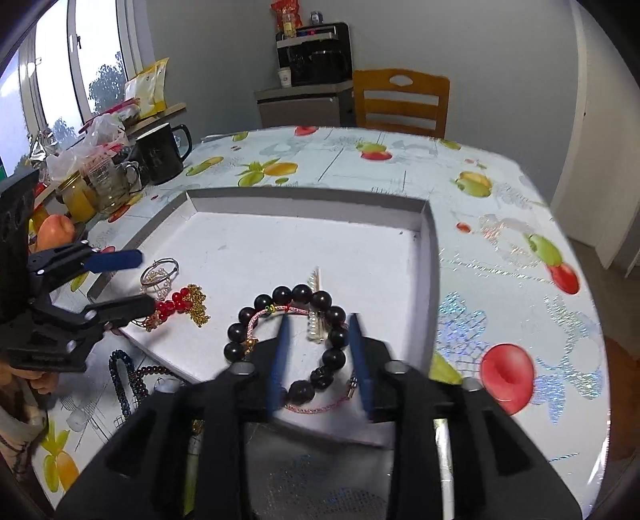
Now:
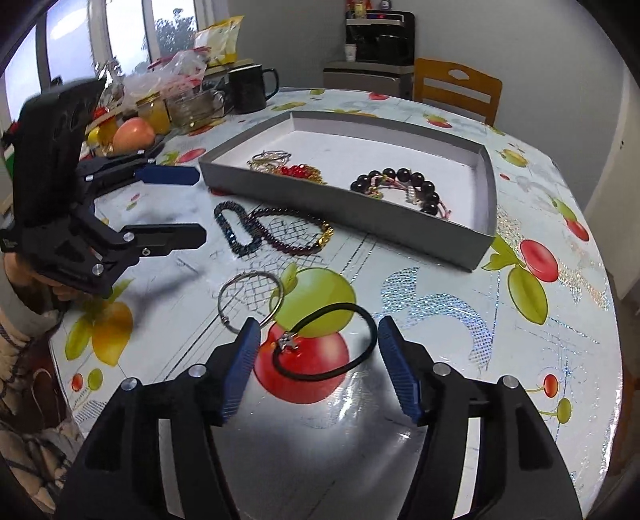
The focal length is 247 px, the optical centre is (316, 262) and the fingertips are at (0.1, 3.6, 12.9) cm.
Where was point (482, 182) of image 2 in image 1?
[424, 265]
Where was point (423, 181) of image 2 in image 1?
[327, 307]
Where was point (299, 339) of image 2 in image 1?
out of view
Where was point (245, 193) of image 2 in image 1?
[131, 339]
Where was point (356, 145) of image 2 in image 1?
[261, 228]
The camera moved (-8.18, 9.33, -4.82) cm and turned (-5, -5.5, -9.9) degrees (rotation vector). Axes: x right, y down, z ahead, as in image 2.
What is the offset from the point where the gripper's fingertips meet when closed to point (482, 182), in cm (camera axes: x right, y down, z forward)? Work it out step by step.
Same point in image 1: (424, 265)
Lens distortion: too large to triangulate
Depth ~ 20.8 cm
Right of the camera ~ 17.5 cm
Down from the camera ~ -8.5 cm
From the fingertips = (right, down, depth) - fingertips = (17.5, -8.5, 20.8) - (0.1, 3.6, 12.9) = (17.4, -12.1, 7.9) cm
If I closed now, would that point be between the fingertips? no
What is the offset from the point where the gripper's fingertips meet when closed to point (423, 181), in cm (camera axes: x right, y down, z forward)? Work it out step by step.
Same point in image 1: (327, 307)
Lens distortion: too large to triangulate
Depth ~ 21.1 cm
Right of the camera ~ 10.2 cm
Down from the camera ~ -7.7 cm
From the fingertips = (right, down, depth) - fingertips = (10.2, -7.7, 21.1) - (0.1, 3.6, 12.9) = (10.1, -11.3, 8.2) cm
If I closed now, would that point be between the fingertips? no
